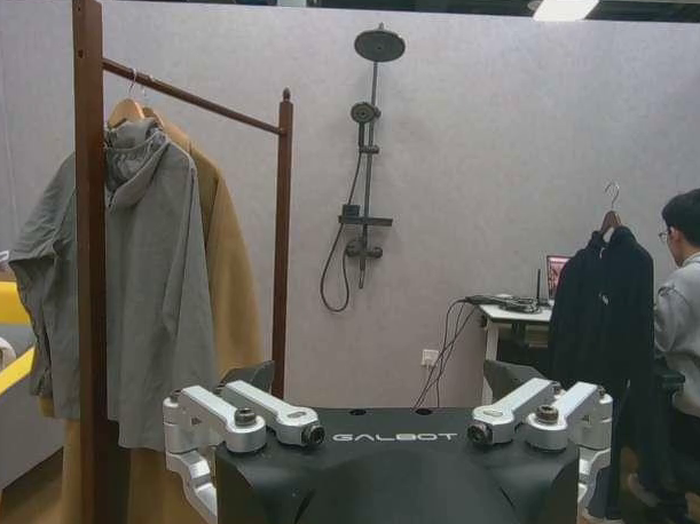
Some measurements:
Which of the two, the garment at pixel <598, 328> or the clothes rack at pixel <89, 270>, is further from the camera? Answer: garment
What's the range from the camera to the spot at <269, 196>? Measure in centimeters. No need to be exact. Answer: 239
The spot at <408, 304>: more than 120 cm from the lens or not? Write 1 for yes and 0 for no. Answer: 1
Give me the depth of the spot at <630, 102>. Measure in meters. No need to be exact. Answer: 2.23
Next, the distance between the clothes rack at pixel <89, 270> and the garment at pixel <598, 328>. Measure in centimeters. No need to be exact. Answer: 138
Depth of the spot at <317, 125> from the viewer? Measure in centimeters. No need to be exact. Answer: 234
